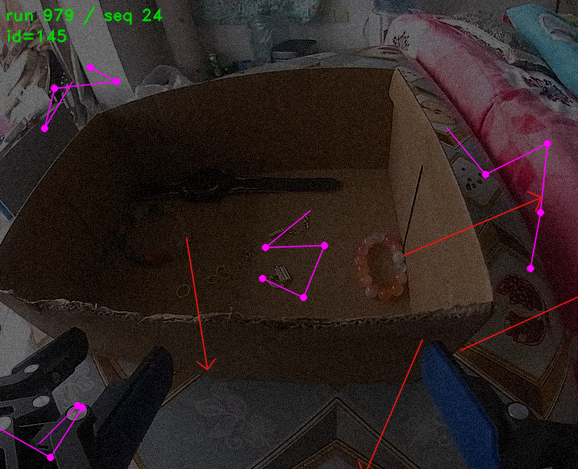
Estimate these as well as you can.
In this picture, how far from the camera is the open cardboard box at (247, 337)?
4.5 inches
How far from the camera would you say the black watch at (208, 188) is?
11.8 inches
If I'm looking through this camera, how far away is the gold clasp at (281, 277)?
9.3 inches
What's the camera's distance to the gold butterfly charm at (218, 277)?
9.7 inches
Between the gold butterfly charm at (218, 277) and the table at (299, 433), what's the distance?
5.4 inches
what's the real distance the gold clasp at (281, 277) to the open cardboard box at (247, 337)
4.9 inches
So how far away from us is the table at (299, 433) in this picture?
6.4 inches
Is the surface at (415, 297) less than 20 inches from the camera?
yes
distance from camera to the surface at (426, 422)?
6.1 inches
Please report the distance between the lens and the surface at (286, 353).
5.1 inches
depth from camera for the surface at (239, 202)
11.8 inches
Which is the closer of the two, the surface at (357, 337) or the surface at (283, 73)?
the surface at (357, 337)
